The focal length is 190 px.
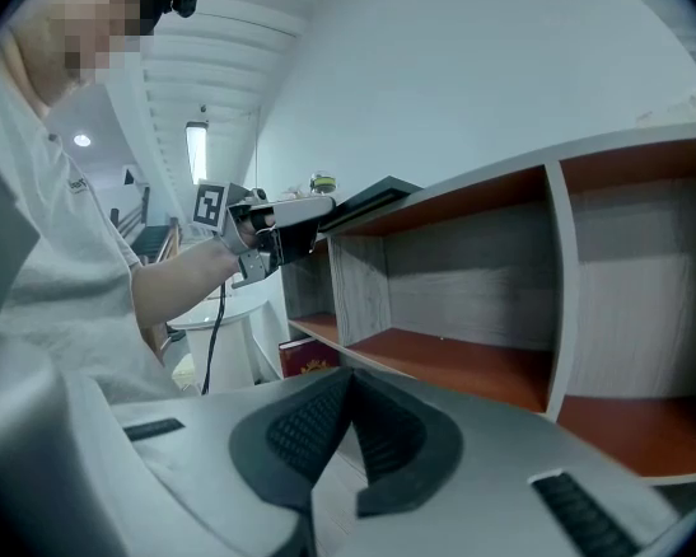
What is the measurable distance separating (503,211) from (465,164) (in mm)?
100

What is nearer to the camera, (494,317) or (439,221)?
(494,317)

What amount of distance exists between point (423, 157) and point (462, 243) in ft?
0.60

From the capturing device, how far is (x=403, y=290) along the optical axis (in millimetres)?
381

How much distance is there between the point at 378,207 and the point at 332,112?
540mm

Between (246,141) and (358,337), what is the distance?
259.9 cm

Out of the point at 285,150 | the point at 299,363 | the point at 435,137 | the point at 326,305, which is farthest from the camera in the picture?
the point at 285,150

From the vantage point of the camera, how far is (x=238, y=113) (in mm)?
1396

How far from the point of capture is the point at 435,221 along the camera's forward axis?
296mm

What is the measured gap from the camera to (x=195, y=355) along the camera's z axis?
2.511 feet

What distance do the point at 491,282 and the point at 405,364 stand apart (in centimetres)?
17.6

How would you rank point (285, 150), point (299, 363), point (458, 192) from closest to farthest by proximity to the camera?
point (458, 192) → point (299, 363) → point (285, 150)

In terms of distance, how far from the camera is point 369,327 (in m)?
0.38

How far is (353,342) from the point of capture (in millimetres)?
351

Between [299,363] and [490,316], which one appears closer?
[490,316]

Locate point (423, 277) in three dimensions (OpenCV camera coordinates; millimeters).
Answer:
(140, 0, 342)

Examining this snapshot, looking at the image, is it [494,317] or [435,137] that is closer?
[494,317]

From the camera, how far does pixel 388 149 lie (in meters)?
0.36

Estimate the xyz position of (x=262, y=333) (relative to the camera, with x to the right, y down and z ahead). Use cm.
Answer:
(-79.6, 52.1, 169.5)

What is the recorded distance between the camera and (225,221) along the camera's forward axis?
19.9 cm

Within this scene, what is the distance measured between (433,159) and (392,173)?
0.10m

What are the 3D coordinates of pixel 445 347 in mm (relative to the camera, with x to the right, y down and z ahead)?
(156, 113, 279)

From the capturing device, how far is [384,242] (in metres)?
0.41
